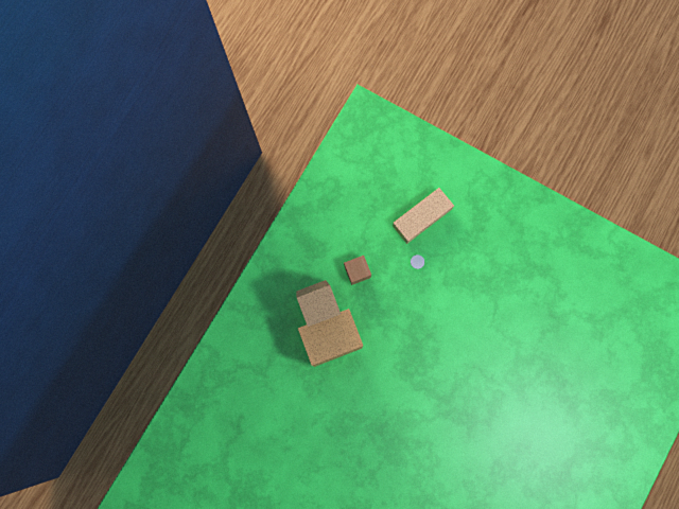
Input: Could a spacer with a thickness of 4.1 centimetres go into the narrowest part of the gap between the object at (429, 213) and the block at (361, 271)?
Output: Yes
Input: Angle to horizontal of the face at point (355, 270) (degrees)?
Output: About 0 degrees
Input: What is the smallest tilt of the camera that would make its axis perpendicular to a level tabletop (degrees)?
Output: About 10 degrees
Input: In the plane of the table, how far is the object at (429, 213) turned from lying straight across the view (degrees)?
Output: About 38 degrees
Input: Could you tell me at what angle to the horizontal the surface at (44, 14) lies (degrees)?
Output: About 90 degrees
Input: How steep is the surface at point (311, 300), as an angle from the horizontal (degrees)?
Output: About 12 degrees
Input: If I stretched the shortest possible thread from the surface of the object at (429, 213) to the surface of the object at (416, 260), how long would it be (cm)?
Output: About 2.4 centimetres
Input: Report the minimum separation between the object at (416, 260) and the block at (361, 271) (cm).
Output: About 7.4 centimetres
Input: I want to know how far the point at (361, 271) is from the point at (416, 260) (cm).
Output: About 10.6 centimetres
